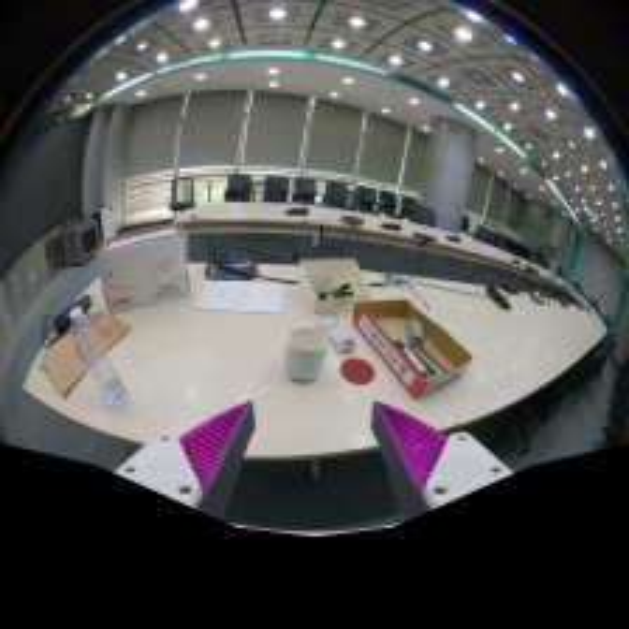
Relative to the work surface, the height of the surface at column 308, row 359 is 7.4 centimeters.
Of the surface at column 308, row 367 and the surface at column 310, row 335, the surface at column 310, row 335 is higher.
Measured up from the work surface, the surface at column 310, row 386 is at 0.0 centimeters.
